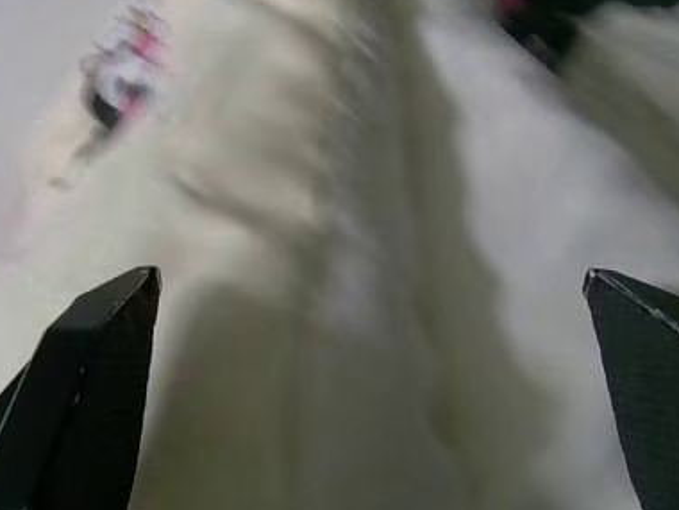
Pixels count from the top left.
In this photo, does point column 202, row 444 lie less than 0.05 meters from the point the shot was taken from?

No.

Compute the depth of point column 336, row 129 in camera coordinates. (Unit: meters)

0.194

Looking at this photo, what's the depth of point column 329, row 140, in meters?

0.189

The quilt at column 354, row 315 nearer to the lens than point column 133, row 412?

No.

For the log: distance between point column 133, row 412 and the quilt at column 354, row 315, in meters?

0.053

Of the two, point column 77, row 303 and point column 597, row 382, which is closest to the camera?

point column 77, row 303

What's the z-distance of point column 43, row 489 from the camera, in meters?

0.070

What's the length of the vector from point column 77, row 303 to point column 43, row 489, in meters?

0.034

